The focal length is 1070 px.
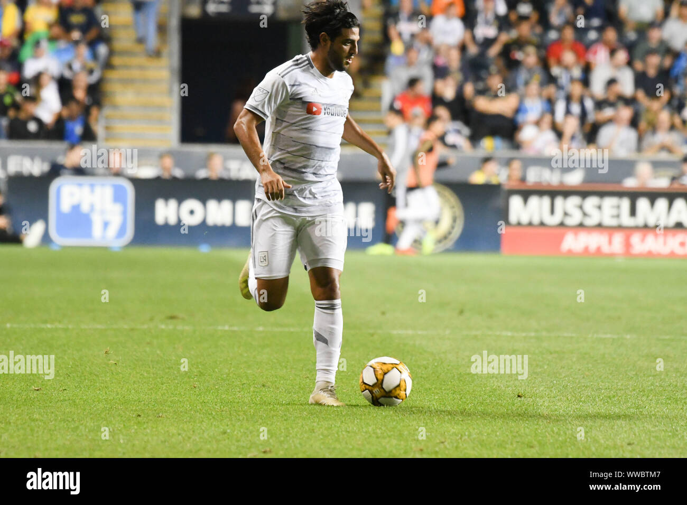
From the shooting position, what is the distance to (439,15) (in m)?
22.0

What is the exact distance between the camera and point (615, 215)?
17.8 m

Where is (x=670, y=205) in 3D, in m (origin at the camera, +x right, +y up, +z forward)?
(5.40, 0.78, 17.69)

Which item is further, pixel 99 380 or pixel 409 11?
pixel 409 11

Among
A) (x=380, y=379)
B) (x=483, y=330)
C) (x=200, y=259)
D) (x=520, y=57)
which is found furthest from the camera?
(x=520, y=57)

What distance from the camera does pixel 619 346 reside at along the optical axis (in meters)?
8.42

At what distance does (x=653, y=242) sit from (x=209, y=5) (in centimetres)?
1022

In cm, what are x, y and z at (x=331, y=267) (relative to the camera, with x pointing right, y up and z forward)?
(-7, -8, 586)

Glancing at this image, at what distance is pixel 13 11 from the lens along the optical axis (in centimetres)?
2130

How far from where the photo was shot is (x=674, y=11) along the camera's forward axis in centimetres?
2302

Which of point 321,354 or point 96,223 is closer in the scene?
point 321,354

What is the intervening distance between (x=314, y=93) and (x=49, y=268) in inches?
353

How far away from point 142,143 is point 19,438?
18003mm

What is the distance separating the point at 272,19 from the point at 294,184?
1929 centimetres

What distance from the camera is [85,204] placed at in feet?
56.2

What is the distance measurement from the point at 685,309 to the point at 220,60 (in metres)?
18.1

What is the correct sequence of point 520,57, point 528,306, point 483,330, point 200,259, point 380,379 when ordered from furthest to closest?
1. point 520,57
2. point 200,259
3. point 528,306
4. point 483,330
5. point 380,379

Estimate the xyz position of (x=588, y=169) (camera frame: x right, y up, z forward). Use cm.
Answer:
(468, 159, 2041)

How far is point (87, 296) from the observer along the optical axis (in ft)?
36.4

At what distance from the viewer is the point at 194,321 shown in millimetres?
9422

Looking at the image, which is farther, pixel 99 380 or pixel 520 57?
pixel 520 57

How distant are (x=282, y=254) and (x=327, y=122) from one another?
770mm

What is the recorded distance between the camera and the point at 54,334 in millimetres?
8422
